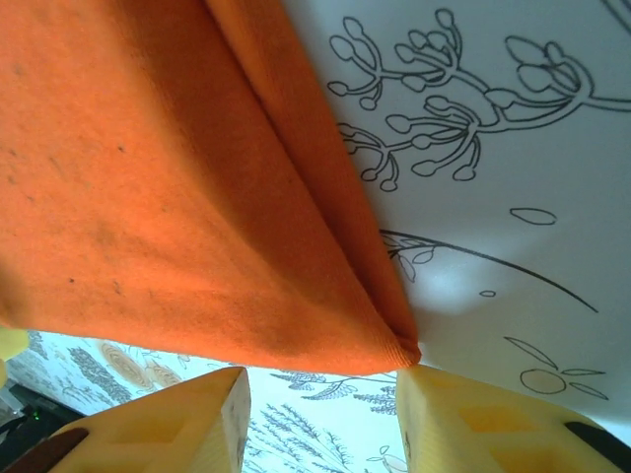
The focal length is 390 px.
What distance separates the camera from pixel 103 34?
0.07 m

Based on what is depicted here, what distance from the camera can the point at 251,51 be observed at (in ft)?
0.22

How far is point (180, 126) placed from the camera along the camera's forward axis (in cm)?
7.3

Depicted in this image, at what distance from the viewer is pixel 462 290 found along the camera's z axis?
0.258 feet

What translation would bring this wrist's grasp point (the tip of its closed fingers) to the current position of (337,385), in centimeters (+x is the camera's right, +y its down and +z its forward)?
(0.5, 1.2, 2.9)

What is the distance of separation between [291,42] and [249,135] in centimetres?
1.9

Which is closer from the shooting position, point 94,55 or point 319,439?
point 94,55

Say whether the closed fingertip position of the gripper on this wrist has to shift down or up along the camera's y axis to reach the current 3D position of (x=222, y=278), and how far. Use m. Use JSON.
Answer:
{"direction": "up", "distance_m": 0.024}

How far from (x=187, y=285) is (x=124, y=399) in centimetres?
20.3

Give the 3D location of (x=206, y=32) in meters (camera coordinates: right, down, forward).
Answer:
(-0.020, -0.036, 0.068)

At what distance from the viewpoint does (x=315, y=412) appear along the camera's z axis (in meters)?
0.14

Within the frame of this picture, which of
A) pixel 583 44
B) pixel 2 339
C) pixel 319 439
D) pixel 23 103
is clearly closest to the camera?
pixel 583 44

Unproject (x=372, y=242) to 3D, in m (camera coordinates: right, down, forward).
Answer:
(0.011, 0.001, 0.079)

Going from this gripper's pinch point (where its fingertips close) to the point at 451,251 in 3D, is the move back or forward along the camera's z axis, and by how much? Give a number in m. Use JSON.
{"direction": "back", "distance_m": 0.019}

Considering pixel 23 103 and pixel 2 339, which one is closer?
pixel 23 103

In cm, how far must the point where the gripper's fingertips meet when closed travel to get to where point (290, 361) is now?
1.6

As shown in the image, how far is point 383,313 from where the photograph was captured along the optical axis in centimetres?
8.6

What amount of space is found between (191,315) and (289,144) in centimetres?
7.1

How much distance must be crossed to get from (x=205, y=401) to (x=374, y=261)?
43 millimetres

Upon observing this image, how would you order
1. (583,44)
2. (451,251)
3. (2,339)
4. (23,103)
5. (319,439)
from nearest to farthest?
(583,44) < (451,251) < (23,103) < (319,439) < (2,339)

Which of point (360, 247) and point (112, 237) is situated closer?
point (360, 247)

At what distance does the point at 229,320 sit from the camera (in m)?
0.11

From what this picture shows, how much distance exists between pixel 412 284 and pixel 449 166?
1.15 inches

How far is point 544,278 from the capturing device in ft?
0.23

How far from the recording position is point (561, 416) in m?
0.06

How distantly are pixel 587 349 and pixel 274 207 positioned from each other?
67 mm

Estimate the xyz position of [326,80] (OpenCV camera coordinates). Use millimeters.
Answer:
(1, -27, 67)
